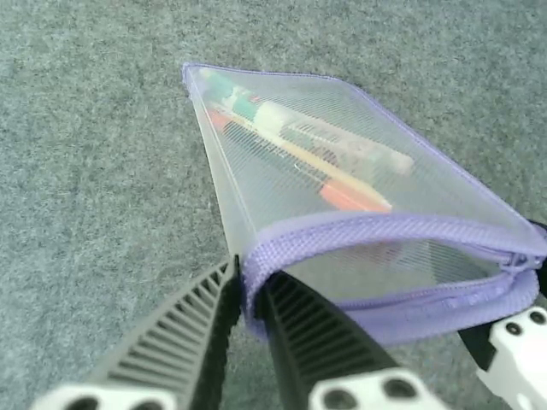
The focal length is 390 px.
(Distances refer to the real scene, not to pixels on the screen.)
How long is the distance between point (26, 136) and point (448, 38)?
334mm

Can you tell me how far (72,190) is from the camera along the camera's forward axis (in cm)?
25.9

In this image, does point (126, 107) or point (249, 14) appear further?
point (249, 14)

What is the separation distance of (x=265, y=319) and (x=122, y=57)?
9.23 inches

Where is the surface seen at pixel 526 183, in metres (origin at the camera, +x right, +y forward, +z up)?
(0.215, 0.327, 0.018)

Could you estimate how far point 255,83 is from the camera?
0.275 metres

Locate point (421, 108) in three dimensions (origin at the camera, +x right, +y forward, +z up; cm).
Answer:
(12.2, 31.6, 7.9)

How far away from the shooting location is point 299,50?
0.989 ft

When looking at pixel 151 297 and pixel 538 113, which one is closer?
pixel 151 297

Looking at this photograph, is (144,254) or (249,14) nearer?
(144,254)

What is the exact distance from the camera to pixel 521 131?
0.332 m

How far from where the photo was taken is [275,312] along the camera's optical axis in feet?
0.342

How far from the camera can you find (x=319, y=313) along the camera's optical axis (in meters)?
0.102

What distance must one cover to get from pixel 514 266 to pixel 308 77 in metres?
0.209

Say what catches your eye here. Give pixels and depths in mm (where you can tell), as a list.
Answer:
- green-capped pen (236,99): 256 mm
- white cylindrical marker (334,140)
- orange pen (354,197)

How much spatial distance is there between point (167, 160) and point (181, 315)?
0.189 m

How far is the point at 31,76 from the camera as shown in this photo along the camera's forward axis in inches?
10.29

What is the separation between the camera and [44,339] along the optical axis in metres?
0.246
